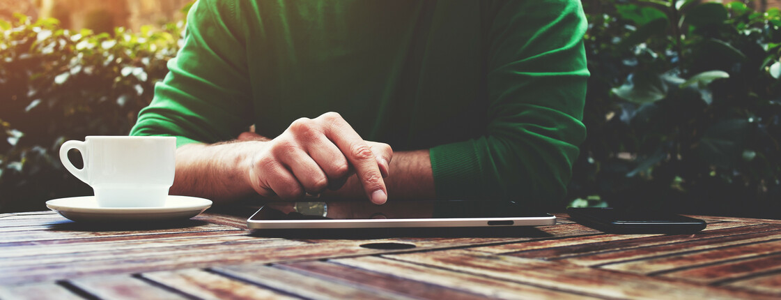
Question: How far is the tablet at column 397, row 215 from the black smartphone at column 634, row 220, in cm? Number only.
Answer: 19

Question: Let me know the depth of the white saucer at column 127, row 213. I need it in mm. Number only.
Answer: 639

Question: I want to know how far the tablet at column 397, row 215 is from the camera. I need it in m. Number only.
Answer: 0.63

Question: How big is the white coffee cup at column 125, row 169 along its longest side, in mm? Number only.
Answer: 98

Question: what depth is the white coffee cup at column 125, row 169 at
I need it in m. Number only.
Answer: 0.68

